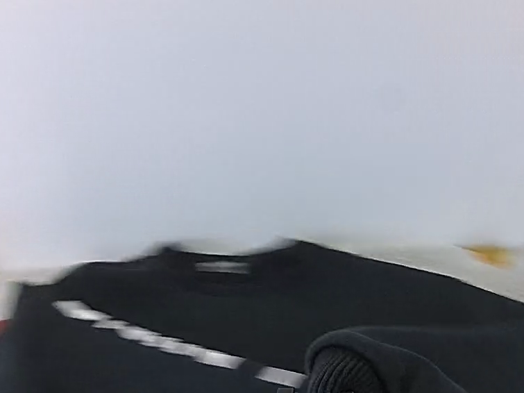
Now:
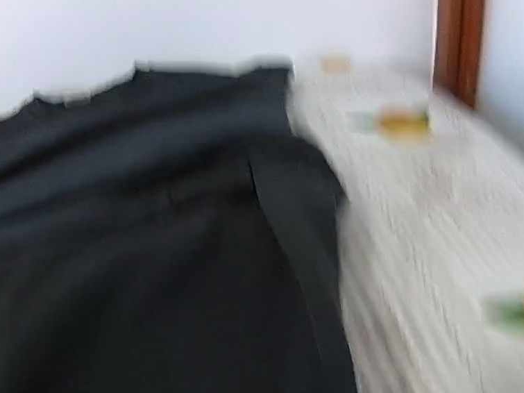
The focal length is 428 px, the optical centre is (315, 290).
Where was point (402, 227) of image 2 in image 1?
out of view
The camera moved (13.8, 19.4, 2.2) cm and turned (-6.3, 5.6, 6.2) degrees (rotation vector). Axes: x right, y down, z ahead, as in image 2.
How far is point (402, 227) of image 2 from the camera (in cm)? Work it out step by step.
Match in image 1: out of view, so can't triangulate
Estimated depth ≈ 26.6 cm
